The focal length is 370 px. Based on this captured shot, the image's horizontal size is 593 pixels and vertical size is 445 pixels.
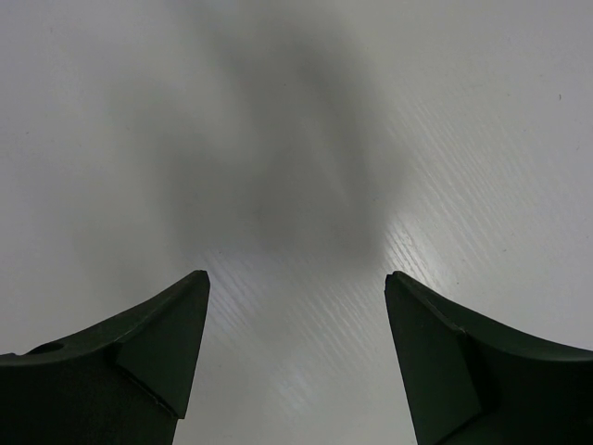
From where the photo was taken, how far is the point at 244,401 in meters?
0.219

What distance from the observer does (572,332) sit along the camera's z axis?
0.656 feet

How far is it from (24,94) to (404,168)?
0.645 ft

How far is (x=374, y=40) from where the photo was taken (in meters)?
0.172

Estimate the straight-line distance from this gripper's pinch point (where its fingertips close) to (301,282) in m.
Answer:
0.052

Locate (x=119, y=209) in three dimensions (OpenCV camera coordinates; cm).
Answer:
(-9.9, -1.0, 19.5)

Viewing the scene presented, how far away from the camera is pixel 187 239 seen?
0.647ft

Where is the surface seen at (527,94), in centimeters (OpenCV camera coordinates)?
(10.8, -6.4, 17.4)

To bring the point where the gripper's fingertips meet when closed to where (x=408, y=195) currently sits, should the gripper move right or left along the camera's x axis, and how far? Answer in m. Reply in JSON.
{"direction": "right", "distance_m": 0.057}

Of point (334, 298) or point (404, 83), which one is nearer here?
point (404, 83)

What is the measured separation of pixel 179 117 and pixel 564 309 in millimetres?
229

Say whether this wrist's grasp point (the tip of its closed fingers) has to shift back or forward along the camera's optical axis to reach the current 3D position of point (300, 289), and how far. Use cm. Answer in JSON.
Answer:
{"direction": "forward", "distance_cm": 5.2}

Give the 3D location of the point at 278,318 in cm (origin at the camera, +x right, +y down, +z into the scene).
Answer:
(-1.4, 5.1, 20.5)

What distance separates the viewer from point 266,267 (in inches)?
7.83

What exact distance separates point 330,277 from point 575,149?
0.139m

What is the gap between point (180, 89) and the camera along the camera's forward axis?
18.0 centimetres

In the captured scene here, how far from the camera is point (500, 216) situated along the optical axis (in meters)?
0.188

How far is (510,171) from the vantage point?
0.182m

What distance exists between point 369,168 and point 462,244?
6.4 cm

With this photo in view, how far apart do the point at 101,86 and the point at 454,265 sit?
0.204 metres

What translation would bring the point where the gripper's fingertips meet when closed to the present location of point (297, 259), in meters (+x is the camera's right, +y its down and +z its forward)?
(0.000, -0.004, 0.048)

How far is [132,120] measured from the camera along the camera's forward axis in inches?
7.26

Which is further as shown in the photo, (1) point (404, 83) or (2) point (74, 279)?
(2) point (74, 279)

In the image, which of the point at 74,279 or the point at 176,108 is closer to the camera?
the point at 176,108

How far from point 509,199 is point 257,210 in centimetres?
13.0
